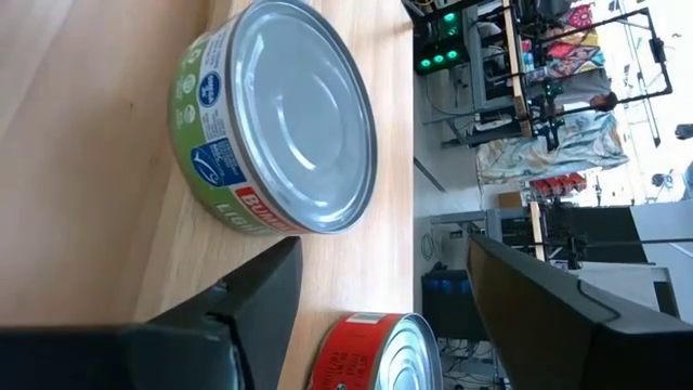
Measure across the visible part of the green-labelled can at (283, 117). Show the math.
Physical size: about 8.2 cm
Opposite edges: (169, 117), (373, 117)
Size in pixels = 373 - 169 = 204 px
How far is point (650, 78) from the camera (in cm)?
323.4
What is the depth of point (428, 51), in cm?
344.3
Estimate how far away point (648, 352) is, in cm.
4.8
